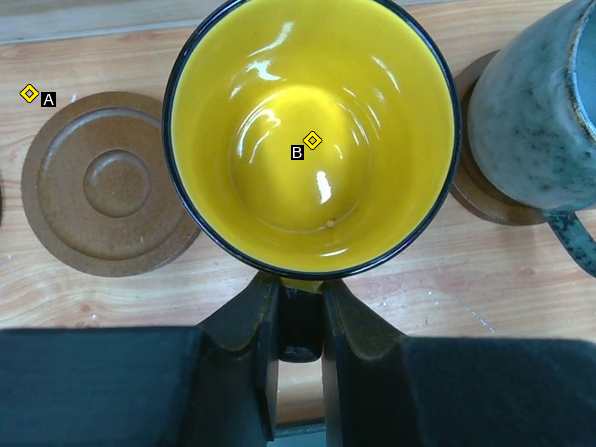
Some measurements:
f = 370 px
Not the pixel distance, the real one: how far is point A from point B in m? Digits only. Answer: 0.200
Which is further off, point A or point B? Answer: point A
